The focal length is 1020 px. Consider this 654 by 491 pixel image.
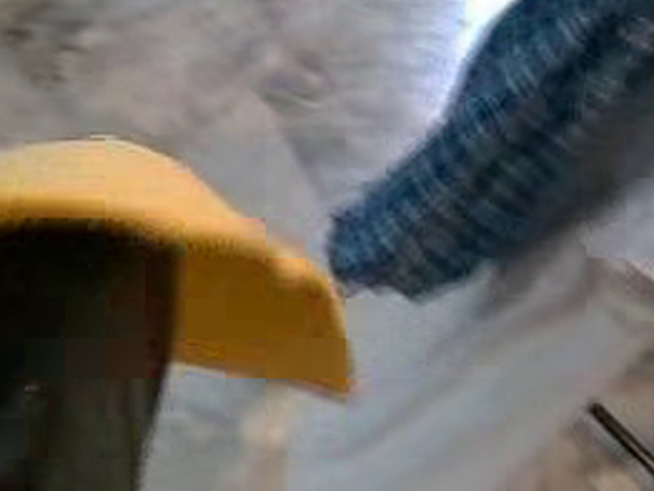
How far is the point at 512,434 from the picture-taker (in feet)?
2.25

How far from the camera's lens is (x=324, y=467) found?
2.742 feet

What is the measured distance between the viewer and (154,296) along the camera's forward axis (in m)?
0.08

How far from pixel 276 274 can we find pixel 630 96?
582mm

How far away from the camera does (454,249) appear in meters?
0.68

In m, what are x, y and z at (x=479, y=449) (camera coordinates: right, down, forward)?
(0.107, 0.141, 0.712)

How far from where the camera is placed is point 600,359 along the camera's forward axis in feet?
2.04

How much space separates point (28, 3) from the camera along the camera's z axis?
1.28 metres

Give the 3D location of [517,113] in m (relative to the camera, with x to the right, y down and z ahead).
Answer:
(0.118, -0.082, 0.620)

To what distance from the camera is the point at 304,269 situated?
94 millimetres

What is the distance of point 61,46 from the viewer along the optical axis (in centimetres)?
125.7

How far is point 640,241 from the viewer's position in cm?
58.3

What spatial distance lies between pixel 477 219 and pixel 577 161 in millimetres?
74

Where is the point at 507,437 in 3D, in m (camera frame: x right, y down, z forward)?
(0.122, 0.128, 0.692)
